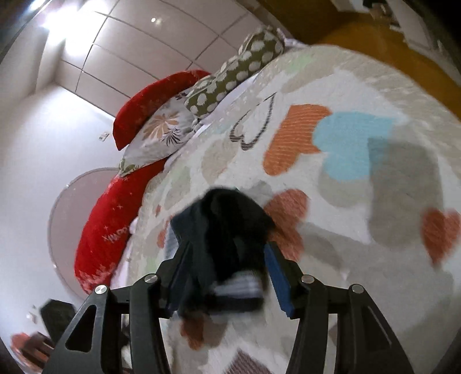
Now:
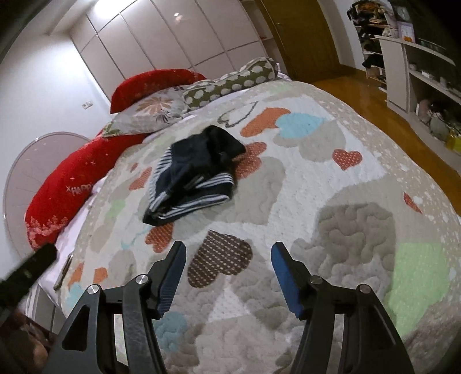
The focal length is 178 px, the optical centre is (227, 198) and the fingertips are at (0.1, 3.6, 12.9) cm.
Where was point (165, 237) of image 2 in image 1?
[197, 335]
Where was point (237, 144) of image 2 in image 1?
[257, 214]
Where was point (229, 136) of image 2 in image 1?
[242, 200]
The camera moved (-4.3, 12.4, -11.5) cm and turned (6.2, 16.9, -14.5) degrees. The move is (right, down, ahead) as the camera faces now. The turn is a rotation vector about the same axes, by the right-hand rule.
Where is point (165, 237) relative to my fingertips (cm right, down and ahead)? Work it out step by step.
In image 1: (197, 335)
Lens distortion: too large to triangulate
Estimated depth: about 25.3 cm
Right of the camera: about -9.5 cm
Down from the camera: about 6.0 cm
Offset = (right, down, depth) - fingertips = (-9.5, 6.0, 25.3) - (0.1, 3.6, 12.9) = (-9.6, 2.4, 12.4) cm
Between the fingers? no
